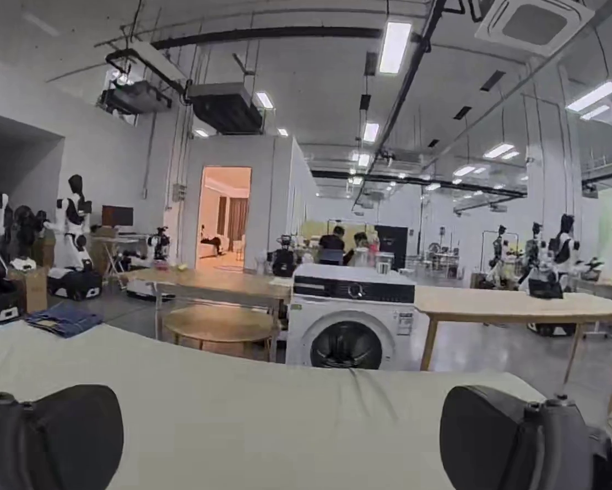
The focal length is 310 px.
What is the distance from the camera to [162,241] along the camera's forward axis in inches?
148.56

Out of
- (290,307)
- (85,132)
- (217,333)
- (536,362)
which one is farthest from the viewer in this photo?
(85,132)

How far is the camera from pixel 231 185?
6823 millimetres

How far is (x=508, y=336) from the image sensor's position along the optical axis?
3.440 meters

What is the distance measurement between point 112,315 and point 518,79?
9.145 meters

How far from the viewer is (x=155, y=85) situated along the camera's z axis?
532.4cm

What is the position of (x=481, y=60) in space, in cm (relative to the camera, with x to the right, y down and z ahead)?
(400.0, -404.4, 551.8)

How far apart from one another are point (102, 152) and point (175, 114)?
176.6cm

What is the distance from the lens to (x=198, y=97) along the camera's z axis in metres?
4.914

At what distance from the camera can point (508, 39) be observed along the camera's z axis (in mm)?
2436

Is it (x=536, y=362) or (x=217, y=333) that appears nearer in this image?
(x=217, y=333)

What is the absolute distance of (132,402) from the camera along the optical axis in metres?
0.642

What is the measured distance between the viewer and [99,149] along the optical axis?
4.685 meters

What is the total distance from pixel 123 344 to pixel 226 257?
19.805 ft

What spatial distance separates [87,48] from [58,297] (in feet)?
19.725

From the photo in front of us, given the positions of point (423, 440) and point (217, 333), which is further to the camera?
point (217, 333)

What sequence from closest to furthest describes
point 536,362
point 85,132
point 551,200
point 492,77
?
point 536,362 → point 85,132 → point 551,200 → point 492,77

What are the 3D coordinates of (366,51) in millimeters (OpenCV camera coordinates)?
(1430, -4298, 6090)

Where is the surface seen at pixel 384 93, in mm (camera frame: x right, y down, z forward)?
(2224, -4132, 7829)

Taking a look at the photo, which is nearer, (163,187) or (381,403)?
(381,403)

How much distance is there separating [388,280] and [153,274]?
52.15 inches

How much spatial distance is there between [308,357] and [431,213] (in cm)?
728.3

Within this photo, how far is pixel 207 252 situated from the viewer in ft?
22.795
